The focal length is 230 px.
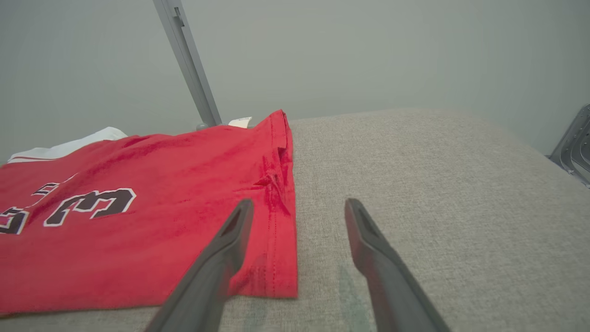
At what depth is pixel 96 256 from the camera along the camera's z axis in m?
0.152

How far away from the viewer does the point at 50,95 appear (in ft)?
1.858

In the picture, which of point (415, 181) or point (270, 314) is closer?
point (270, 314)

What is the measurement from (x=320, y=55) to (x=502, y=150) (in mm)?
401

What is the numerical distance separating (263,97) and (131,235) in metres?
0.477

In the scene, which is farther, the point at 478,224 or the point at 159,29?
the point at 159,29

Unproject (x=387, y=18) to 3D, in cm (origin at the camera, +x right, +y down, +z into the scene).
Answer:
(18.4, -33.3, 44.5)

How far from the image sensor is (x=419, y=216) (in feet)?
0.541

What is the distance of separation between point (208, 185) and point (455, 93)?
60.5cm

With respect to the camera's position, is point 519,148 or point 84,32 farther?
point 84,32

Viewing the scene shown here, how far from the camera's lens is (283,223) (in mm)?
158

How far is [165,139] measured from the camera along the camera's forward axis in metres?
0.276

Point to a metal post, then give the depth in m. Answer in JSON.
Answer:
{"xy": [188, 60], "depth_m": 0.528}

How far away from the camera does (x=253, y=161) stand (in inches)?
9.09

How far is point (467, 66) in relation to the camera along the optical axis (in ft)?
1.609

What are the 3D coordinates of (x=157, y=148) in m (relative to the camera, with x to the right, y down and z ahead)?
(-0.163, -0.043, 0.267)

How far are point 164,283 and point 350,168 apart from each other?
0.557 ft

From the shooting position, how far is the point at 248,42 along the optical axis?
487 mm
